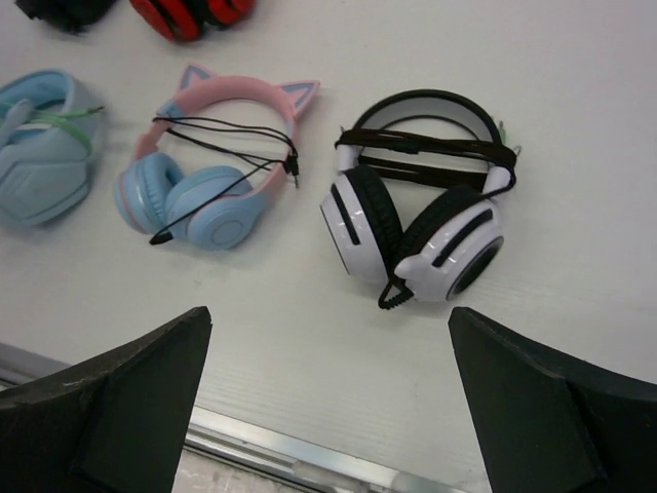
The camera is separated from the surface at 140,289 by four hundred thirty-six millimetres.
Of the surface at 632,96 and the surface at 595,424, the one with the larger depth is the surface at 632,96.
The distance from the camera to the surface at 218,227 comes out to three hundred seventy millimetres.
Between the surface at 140,289 and the surface at 595,424, the distance is four hundred forty-seven millimetres.
The camera is separated from the surface at 115,130 by five hundred one millimetres.
